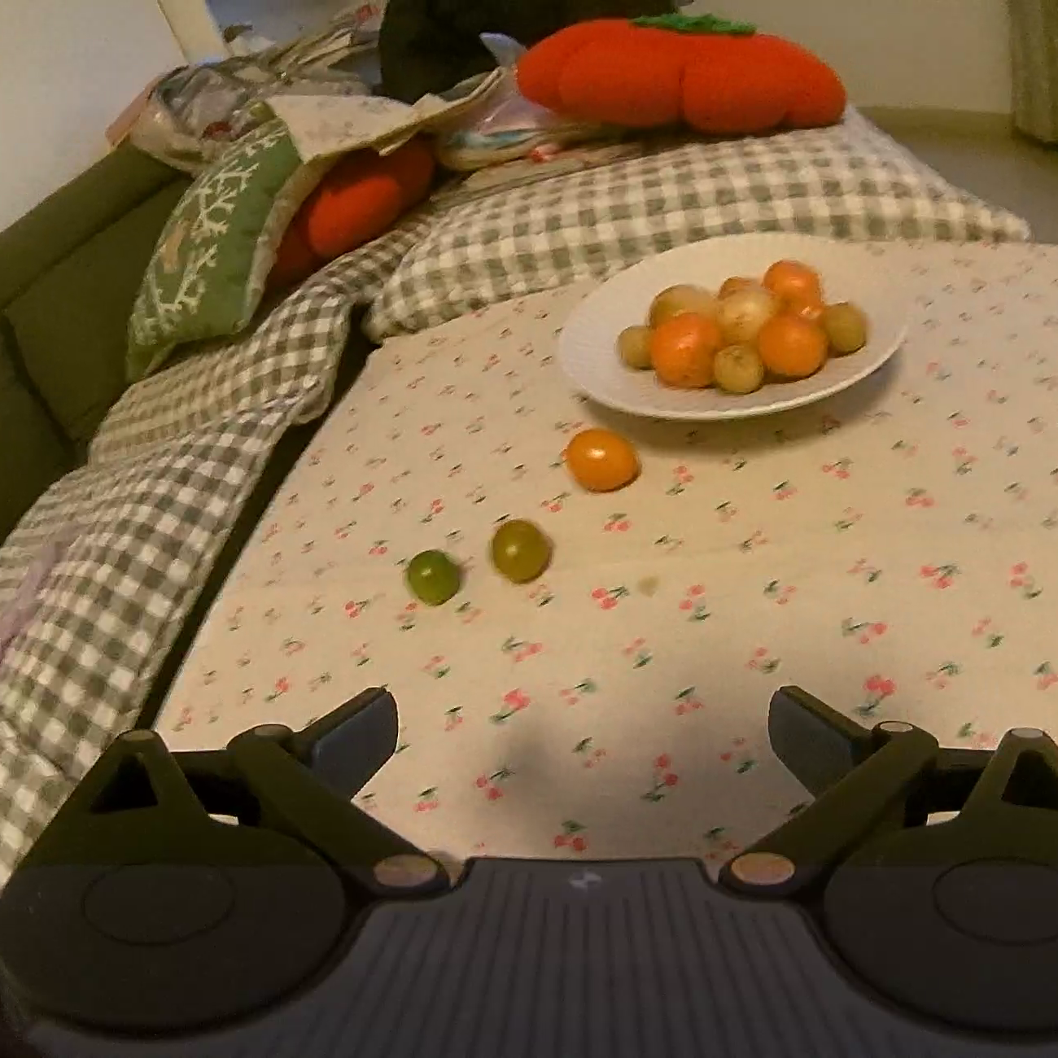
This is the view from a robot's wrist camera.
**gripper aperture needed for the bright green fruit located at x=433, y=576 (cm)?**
It measures about 2.8 cm.

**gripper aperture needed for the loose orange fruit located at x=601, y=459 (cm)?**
It measures about 3.5 cm.

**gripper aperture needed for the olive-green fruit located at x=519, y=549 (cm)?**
It measures about 3.0 cm.

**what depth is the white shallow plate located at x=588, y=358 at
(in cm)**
Roughly 34.3 cm from the viewpoint.

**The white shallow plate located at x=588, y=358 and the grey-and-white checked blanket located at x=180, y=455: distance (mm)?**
It comes to 356 mm.

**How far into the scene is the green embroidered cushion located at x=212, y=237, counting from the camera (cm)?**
Approximately 48.7 cm.

